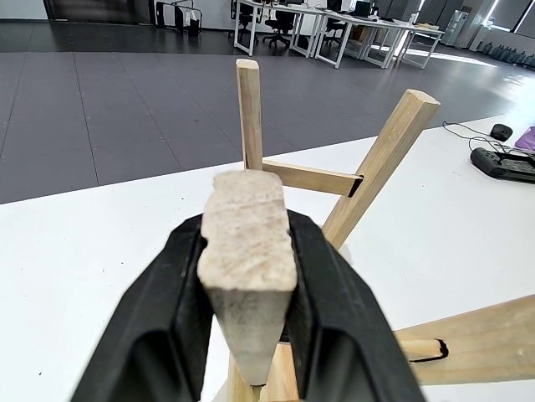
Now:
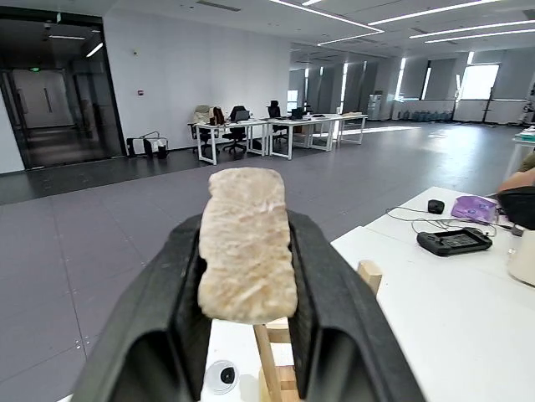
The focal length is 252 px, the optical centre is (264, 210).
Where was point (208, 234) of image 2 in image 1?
moved
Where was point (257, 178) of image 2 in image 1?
moved
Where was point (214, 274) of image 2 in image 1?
moved
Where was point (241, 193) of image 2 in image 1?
moved
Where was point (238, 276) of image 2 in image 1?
moved
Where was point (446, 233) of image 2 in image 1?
[508, 155]
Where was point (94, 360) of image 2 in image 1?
on the gripper
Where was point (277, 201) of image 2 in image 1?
moved
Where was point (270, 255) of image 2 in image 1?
moved
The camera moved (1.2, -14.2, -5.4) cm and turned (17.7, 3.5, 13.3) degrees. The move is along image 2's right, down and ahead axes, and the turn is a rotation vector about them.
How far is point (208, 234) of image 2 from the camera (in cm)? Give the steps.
Same point in image 1: it moved, so can't triangulate
Depth by eye ≈ 6.7 cm
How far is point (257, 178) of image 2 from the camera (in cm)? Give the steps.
Same point in image 1: it moved, so can't triangulate
Depth by eye ≈ 8.1 cm
